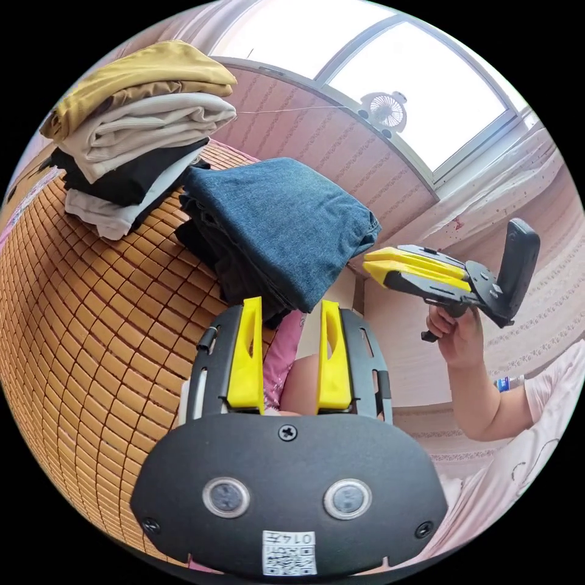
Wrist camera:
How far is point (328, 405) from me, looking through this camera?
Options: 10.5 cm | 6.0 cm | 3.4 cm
6.0 cm
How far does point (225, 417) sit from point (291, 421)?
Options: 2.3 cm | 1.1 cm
2.3 cm
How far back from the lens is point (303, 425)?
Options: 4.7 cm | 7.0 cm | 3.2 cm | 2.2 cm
4.7 cm
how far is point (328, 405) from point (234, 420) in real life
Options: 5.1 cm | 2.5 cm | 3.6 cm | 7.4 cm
3.6 cm
